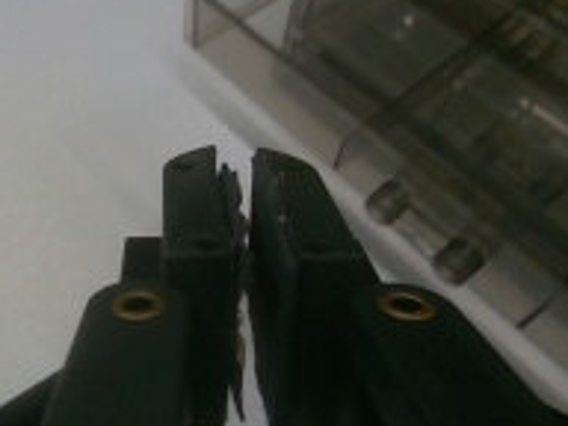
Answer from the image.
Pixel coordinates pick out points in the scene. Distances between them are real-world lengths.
distance from the spot at <54, 252> to the spot at <421, 72> = 166 millimetres
closer to camera (the spot at <282, 397> vs the spot at <28, 173>) = the spot at <282, 397>
closest to lens, the spot at <54, 252> or the spot at <113, 42> = the spot at <54, 252>
the spot at <107, 164> observed depth = 288 millimetres
